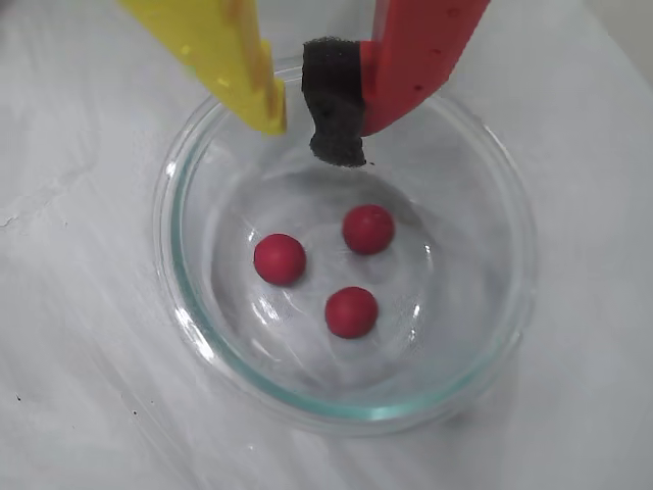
Operator: Where along the depth axis is point column 611, row 221, counting from the camera? Tell me briefly.
Robot: Around 13.4 cm.
